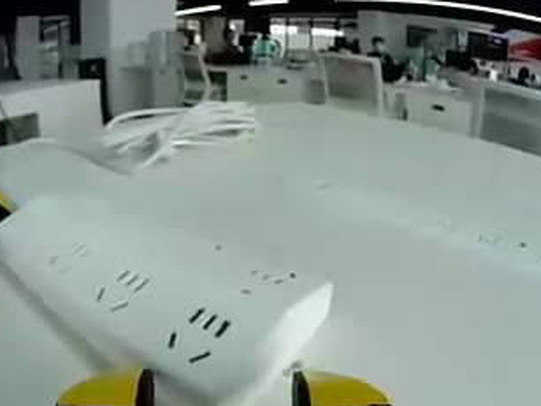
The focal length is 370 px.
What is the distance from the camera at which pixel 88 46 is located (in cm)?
432.2

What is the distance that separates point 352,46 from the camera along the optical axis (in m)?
4.809

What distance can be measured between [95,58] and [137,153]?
184.72 inches

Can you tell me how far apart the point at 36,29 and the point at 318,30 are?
160.57 inches

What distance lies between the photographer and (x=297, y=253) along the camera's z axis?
0.250 m

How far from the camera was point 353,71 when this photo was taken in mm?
2179

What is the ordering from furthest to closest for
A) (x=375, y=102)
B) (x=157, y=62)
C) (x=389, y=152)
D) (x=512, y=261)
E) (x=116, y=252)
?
(x=157, y=62) → (x=375, y=102) → (x=389, y=152) → (x=512, y=261) → (x=116, y=252)

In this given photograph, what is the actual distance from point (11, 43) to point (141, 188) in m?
5.526

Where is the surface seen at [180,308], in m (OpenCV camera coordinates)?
(-0.035, 0.042, 0.139)

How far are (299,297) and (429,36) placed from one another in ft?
17.374

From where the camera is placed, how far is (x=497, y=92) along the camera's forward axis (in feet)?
3.795

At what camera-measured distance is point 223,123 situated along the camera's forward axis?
52.9 cm

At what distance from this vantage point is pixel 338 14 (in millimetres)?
4771

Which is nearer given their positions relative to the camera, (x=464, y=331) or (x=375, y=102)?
(x=464, y=331)

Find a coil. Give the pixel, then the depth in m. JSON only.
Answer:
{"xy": [183, 123], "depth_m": 0.475}

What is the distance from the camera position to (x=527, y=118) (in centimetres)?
109.7

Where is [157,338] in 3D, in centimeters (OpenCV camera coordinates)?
(-4.2, 5.2, 13.1)

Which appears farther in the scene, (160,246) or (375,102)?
(375,102)
